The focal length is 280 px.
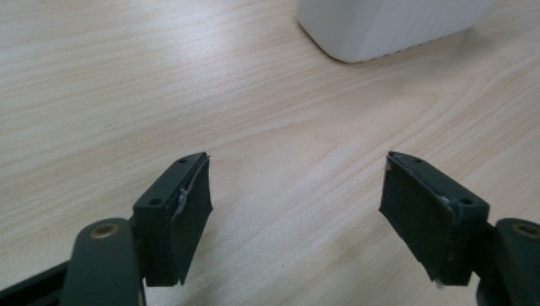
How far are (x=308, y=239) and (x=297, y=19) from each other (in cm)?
15.1

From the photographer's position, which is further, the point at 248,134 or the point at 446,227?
the point at 248,134

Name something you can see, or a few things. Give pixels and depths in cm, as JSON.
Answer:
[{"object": "holder", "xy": [382, 24], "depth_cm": 15.7}]

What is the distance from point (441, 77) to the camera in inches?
7.42

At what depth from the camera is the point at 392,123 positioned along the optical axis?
161mm

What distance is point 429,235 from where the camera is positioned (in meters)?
0.074

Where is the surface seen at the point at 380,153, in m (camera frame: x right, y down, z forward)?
(0.059, 0.000, 0.149)

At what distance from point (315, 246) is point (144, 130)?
100 millimetres

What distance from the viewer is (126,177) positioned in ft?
0.411

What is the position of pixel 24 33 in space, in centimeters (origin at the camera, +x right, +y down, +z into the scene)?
(-14.7, -7.2, 16.5)

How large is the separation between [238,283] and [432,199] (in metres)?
0.076

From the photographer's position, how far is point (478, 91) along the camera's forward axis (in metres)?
0.185

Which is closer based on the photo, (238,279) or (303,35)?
(238,279)

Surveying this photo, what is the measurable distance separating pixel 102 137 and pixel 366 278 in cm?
13.8

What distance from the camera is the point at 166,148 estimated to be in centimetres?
13.5

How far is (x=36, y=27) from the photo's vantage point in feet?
0.554

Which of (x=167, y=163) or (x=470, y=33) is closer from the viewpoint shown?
(x=167, y=163)

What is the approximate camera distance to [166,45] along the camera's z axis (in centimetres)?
17.3
